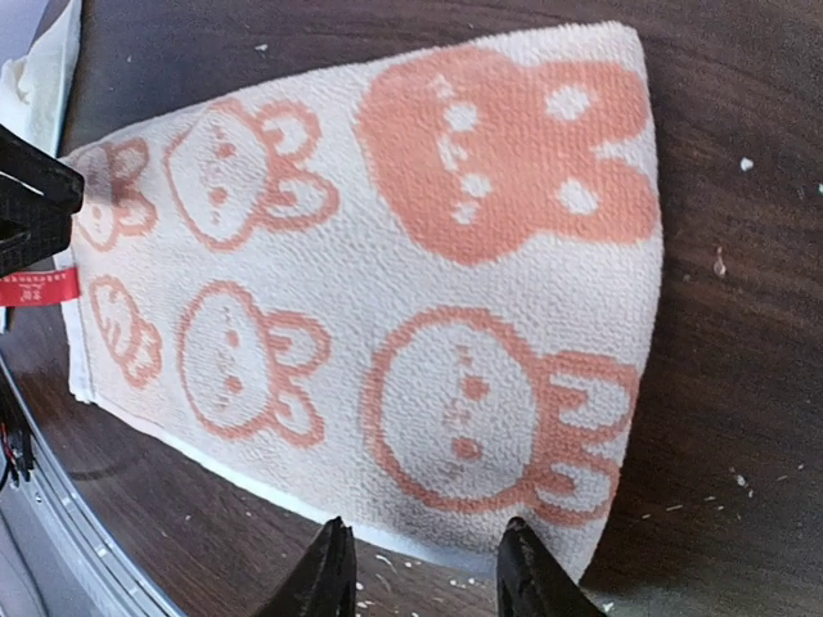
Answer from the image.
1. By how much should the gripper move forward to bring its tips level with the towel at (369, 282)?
Something like 36 millimetres.
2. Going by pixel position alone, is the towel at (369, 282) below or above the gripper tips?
In the image, the towel at (369, 282) is above the gripper tips.
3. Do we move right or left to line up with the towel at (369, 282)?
Left, as far as I can tell.
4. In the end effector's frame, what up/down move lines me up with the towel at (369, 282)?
Move the gripper 50 millimetres up.
